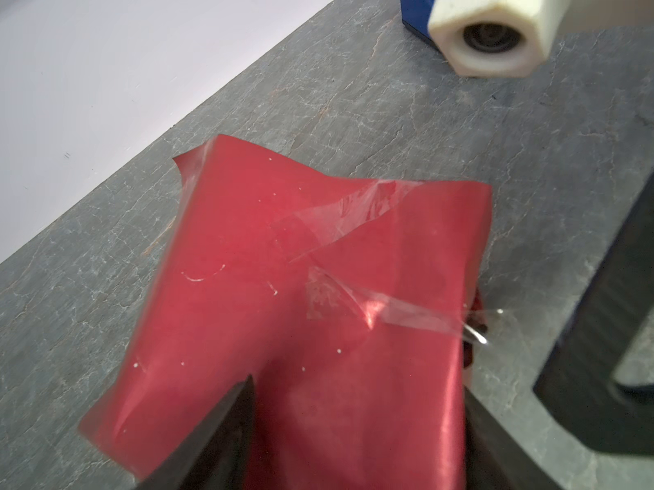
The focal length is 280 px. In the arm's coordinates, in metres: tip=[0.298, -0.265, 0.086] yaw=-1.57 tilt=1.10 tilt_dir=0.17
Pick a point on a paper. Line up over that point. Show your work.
Paper: pixel (242, 276)
Spot straight below the gripper: (339, 400)
Offset right in the image ≈ -0.042 m
Offset up in the image ≈ 0.047 m
Image right, in the arm's axes = (cos(yaw), sin(yaw)) = (cos(-1.57), sin(-1.57)) = (0.001, -1.000)
Image up, in the arm's axes = (-sin(yaw), cos(yaw)) = (1.000, 0.001)
Move = offset right * image right + offset up * image up = -0.042 * (0.001, -1.000) + 0.047 * (1.000, 0.001) = (0.047, 0.042) m
Goal = tip + move = (0.298, -0.265) + (0.047, 0.042) = (0.345, -0.223) m
Length of the move = sqrt(0.047^2 + 0.042^2) = 0.063 m
Lined up already (within 0.02 m)? 0.063 >= 0.02, so no
